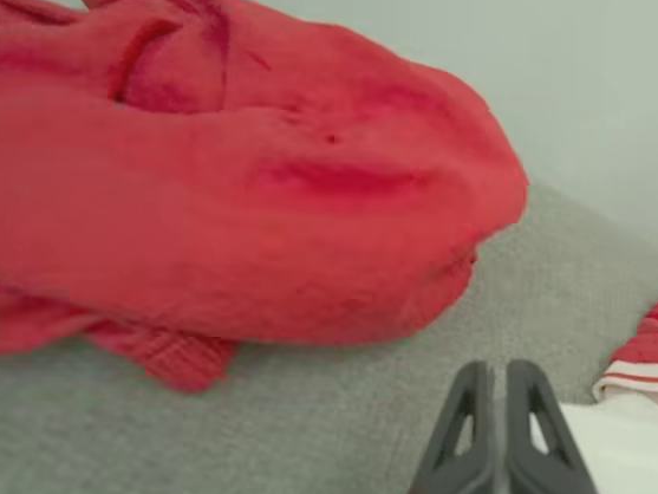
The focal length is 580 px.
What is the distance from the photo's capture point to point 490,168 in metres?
0.15

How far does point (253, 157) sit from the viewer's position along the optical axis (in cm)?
14.0

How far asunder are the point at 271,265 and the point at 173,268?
1.7 centimetres

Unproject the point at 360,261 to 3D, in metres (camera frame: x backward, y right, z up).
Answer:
(-0.124, 0.007, -0.003)

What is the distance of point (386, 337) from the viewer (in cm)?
14.0

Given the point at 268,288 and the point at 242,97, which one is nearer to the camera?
the point at 268,288

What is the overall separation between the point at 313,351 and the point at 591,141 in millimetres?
462

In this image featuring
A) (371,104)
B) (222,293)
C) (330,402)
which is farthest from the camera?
(371,104)

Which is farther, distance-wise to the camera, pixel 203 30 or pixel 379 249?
pixel 203 30

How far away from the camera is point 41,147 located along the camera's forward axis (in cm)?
13.4

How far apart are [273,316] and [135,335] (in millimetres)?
26

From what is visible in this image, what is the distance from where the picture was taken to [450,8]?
518 millimetres

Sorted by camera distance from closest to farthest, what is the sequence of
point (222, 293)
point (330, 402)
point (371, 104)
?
point (222, 293) < point (330, 402) < point (371, 104)

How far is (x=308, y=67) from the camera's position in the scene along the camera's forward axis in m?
0.18

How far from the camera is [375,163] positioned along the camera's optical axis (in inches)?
5.33

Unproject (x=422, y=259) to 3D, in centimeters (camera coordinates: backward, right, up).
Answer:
(-12.8, 2.0, -0.3)

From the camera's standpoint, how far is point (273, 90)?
0.17 metres

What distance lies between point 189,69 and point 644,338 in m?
0.16

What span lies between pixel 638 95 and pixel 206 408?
48.5cm

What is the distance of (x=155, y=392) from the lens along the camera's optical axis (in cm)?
13.6

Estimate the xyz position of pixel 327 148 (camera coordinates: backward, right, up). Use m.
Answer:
(-0.138, 0.000, 0.022)

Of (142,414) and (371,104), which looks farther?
(371,104)

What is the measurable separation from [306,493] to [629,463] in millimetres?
76
